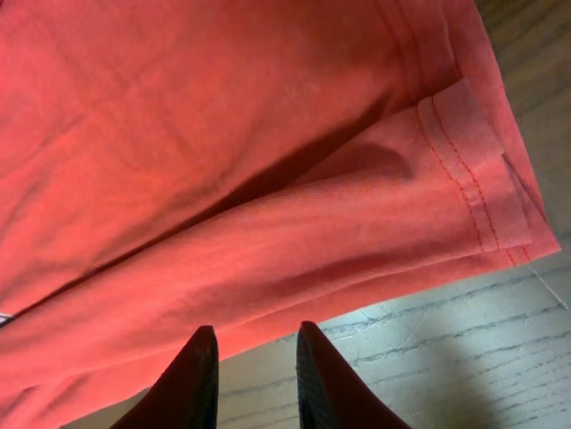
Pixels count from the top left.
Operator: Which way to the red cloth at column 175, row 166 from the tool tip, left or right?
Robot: That's left.
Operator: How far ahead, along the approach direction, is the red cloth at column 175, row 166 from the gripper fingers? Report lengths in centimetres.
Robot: Estimated 12.5cm.
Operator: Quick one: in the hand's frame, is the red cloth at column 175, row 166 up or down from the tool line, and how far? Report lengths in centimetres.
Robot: Nudge it 0.8cm up.
